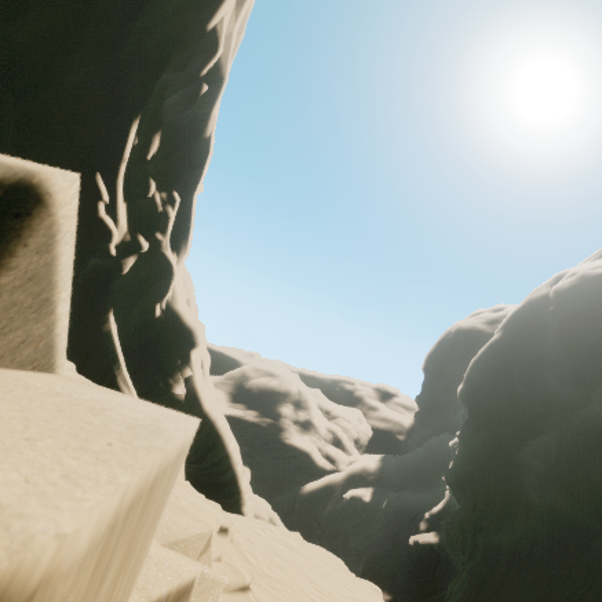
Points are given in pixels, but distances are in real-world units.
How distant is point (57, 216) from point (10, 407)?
0.74 ft

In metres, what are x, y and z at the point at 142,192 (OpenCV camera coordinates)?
(-5.72, -3.91, 15.72)

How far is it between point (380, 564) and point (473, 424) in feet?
65.3

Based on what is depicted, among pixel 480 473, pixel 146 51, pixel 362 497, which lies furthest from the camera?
pixel 362 497

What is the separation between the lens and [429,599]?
4090cm

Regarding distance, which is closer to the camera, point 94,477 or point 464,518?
point 94,477

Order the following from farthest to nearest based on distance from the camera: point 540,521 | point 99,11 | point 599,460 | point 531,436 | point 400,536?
point 400,536 > point 531,436 > point 540,521 > point 599,460 > point 99,11

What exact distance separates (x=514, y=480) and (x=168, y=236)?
30.8 m

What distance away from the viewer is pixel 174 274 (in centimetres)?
1919

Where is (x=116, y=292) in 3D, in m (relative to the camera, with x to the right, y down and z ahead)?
(-7.23, -0.32, 17.05)

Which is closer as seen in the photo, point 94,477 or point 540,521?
point 94,477

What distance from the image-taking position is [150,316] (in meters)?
20.1

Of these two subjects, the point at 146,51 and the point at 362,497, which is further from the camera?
the point at 362,497

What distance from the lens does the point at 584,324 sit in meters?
30.8

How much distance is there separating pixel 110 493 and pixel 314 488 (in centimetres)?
7942

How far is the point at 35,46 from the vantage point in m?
10.6

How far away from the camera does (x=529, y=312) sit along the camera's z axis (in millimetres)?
38539

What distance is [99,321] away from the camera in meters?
16.4

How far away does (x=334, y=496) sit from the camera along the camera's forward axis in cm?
7036

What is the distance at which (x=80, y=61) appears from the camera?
37.2 ft

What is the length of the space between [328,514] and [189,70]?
66.6 metres

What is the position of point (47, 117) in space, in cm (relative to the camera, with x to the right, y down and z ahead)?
(-698, -503, 1195)

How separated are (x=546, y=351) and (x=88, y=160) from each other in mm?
34651
